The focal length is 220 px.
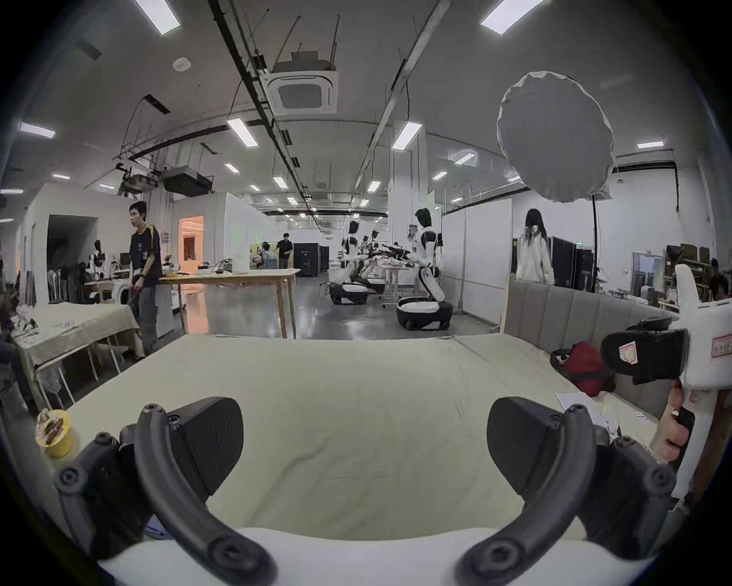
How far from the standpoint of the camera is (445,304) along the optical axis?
8.683 ft

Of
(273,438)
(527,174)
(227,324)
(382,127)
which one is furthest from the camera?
(382,127)

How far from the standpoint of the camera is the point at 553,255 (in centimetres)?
299.1

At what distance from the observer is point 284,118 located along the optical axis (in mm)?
4703

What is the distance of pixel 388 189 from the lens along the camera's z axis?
593.1cm

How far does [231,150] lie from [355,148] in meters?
4.62

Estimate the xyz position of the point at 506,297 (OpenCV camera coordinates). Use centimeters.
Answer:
(89.7, 2.3, 120.2)

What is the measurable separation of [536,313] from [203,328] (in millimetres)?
3505

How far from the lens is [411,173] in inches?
221.20

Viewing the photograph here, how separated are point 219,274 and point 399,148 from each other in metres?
4.44

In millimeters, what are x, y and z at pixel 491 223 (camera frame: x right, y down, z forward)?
(1785, -1002, 2675)

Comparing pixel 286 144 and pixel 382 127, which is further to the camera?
pixel 286 144

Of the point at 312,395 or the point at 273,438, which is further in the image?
the point at 312,395

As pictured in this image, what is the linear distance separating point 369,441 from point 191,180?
24.279 feet

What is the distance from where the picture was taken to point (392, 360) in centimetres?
90.9

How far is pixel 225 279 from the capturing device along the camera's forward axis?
5.423ft

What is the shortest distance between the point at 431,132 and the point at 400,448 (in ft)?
24.96

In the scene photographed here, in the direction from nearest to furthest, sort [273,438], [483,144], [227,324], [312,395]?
[273,438] → [312,395] → [227,324] → [483,144]

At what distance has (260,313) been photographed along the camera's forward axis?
3.42 metres

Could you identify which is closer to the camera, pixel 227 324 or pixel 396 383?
pixel 396 383

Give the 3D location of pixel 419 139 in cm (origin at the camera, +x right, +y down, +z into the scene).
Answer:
(161.8, -467.1, 536.7)

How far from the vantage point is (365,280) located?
4.84 metres

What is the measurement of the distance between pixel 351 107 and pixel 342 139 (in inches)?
70.96
